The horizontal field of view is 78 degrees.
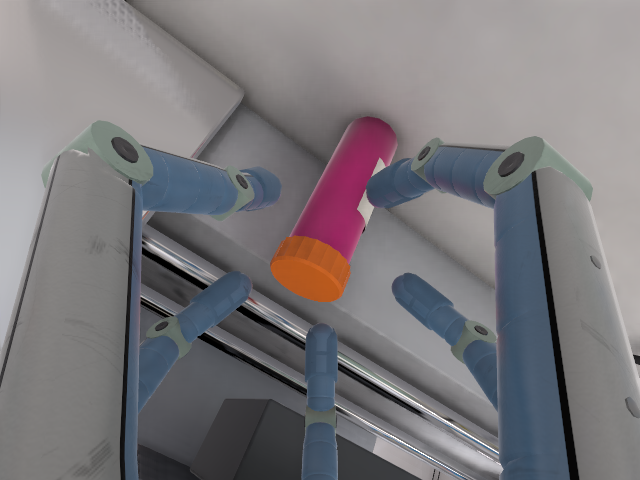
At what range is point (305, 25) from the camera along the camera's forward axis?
184 millimetres

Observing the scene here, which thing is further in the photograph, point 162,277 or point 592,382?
point 162,277

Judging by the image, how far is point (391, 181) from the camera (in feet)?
0.46

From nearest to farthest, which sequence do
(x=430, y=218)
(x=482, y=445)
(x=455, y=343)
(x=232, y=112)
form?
1. (x=455, y=343)
2. (x=232, y=112)
3. (x=430, y=218)
4. (x=482, y=445)

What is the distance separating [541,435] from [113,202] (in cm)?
6.5

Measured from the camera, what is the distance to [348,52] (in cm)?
18.6

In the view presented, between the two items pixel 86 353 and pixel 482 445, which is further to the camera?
pixel 482 445

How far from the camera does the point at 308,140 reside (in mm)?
242

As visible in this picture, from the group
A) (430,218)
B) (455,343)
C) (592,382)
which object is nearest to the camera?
(592,382)

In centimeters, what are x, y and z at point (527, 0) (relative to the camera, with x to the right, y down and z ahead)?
(7.5, -8.7, 14.4)

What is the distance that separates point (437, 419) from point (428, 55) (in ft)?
0.74

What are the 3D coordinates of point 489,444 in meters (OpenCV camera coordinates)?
(0.120, 0.145, 0.281)

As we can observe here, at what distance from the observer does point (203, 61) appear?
221mm

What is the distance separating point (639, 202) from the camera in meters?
0.19

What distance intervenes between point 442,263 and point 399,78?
13.4 centimetres

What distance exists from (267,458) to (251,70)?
216 millimetres

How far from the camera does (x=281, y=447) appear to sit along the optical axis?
0.23 meters

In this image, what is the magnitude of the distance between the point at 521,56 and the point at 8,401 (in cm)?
18.7

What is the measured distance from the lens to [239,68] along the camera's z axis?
218mm

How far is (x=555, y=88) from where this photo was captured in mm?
164

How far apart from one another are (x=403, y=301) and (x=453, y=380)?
0.349ft

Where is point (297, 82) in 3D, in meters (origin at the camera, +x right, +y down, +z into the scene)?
(-0.012, -0.083, 0.211)

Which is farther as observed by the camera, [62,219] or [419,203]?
[419,203]
